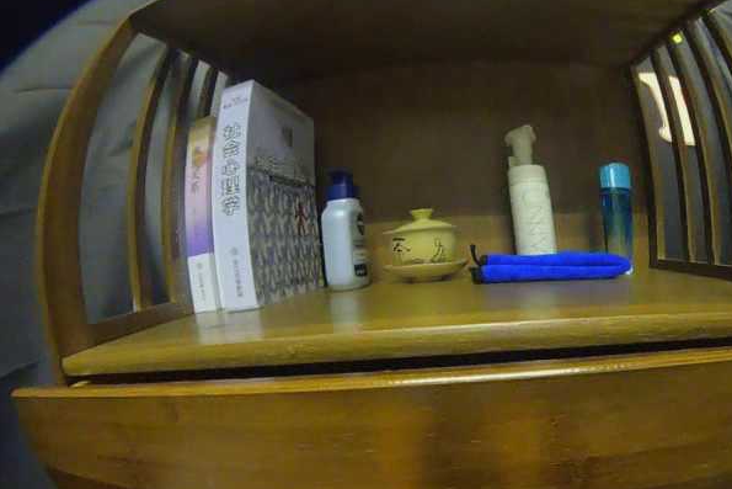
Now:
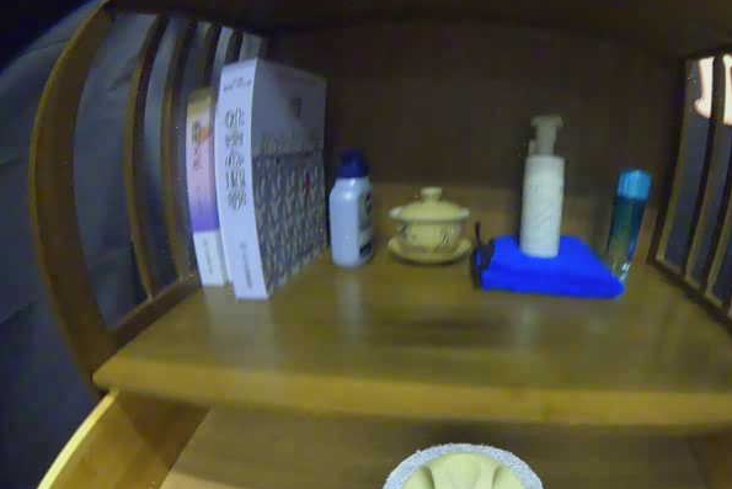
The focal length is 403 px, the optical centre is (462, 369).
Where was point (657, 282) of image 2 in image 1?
[665, 274]
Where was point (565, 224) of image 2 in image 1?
[559, 234]
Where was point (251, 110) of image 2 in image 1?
[247, 123]
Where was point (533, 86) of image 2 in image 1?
[504, 115]
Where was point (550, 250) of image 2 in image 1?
[548, 250]
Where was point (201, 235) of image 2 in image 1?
[195, 259]
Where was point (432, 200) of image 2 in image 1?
[423, 218]
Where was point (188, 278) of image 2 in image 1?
[180, 302]
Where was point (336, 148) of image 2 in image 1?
[327, 192]
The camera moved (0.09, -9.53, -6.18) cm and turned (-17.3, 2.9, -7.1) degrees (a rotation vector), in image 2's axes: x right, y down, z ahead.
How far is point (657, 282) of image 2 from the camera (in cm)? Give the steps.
In image 1: (665, 274)
Lens distortion: too large to triangulate
Depth ≈ 41.5 cm
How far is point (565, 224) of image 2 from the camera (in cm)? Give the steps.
In image 1: (559, 234)
Lens distortion: too large to triangulate
Depth ≈ 47.1 cm
